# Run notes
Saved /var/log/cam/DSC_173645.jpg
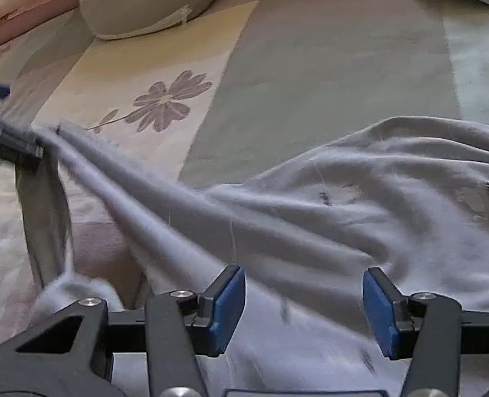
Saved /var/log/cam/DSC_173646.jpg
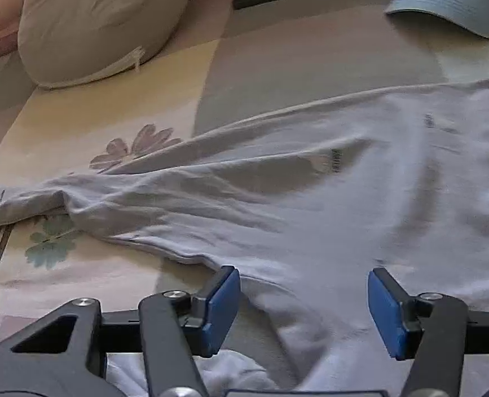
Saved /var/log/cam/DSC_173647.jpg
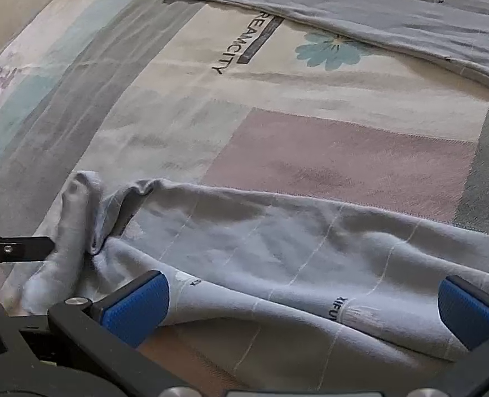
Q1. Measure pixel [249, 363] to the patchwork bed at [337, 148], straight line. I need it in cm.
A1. 14.0

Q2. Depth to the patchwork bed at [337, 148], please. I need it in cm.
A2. 25.7

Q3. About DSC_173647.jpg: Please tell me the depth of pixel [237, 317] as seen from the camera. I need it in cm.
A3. 20.6

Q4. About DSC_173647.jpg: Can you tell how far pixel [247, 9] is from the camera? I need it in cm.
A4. 41.6

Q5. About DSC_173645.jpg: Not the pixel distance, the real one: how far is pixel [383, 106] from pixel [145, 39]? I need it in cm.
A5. 42.9

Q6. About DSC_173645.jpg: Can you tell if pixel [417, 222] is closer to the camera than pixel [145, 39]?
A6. yes

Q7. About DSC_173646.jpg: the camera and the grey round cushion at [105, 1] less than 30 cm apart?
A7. no

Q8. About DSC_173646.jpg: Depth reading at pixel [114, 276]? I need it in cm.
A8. 32.0

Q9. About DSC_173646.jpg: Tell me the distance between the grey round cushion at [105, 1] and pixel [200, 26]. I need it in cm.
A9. 14.3

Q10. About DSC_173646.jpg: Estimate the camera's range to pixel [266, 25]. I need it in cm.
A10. 49.5

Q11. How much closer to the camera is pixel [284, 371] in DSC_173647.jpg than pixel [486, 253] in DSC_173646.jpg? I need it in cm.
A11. 3.4

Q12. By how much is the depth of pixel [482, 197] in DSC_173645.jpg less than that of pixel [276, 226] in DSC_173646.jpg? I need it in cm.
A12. 6.1

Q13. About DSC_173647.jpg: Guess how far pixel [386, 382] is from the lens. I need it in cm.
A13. 15.8

